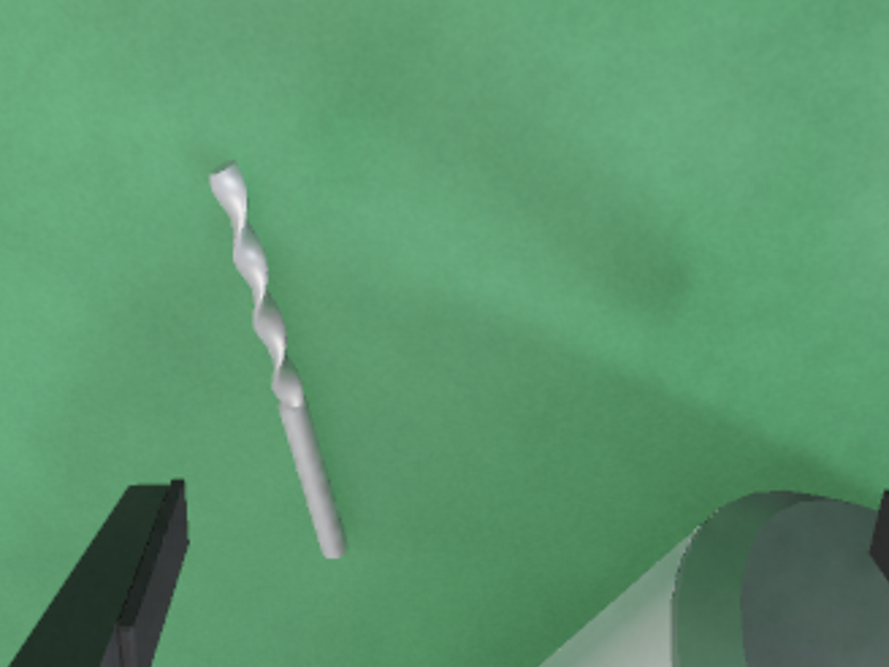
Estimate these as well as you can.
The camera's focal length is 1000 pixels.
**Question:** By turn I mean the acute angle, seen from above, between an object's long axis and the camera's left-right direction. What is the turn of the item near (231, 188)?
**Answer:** Roughly 81 degrees

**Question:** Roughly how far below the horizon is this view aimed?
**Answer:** Roughly 53 degrees

